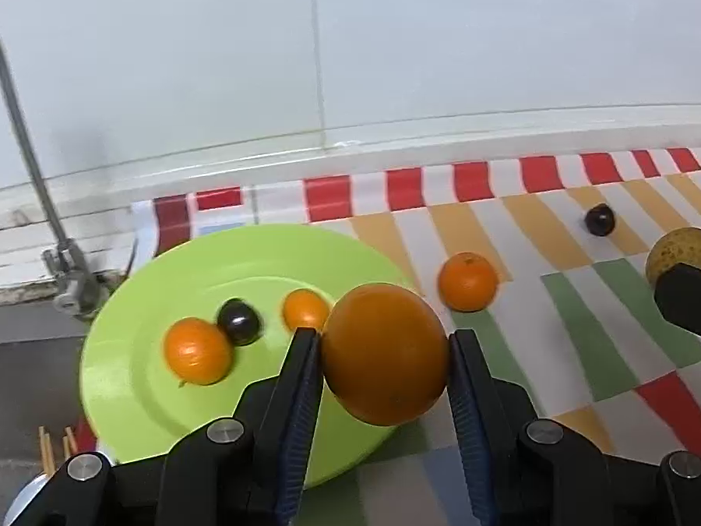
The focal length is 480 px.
To crop this photo so the round orange fruit at pixel [382, 347] stays in but the tap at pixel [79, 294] is cut off, which side should I trim from, left or right?
(A) right (B) left
(B)
Turn this photo 90° to the right: does the tap end up below or above the round orange fruit at pixel [382, 347]?
(A) above (B) below
(A)
From the point of view of a person staring straight into this camera, is the green plate at pixel [136, 404] toward their left or right?
(A) left (B) right
(B)
